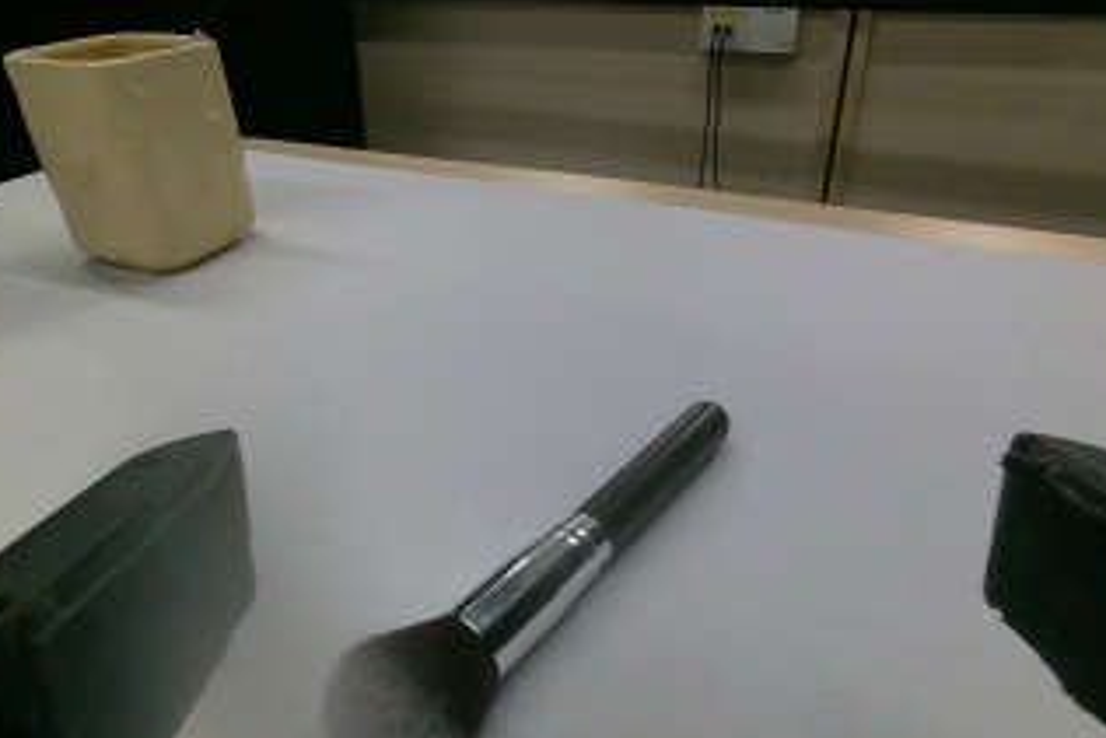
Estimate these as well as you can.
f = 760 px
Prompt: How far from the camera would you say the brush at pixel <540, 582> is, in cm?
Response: 19.9 cm

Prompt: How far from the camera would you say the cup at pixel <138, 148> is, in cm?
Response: 37.3 cm

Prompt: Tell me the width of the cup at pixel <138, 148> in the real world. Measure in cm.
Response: 9.8 cm

